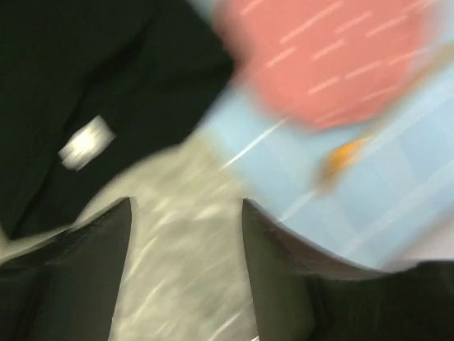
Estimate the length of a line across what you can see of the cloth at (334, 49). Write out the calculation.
Physical span ≈ 17.9 cm
Opposite edges: (231, 49), (425, 49)
Apparent span = 425 − 231 = 194 px
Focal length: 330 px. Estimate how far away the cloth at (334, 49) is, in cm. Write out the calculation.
Distance = focal length × physical span / apparent span = 330 × 17.9 / 194 = 30.4 cm
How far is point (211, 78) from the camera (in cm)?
28.0
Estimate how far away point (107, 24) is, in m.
0.265
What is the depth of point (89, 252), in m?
0.093
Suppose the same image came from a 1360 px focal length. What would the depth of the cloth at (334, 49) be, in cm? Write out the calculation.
Distance = focal length × physical span / apparent span = 1360 × 17.9 / 194 = 125.5 cm
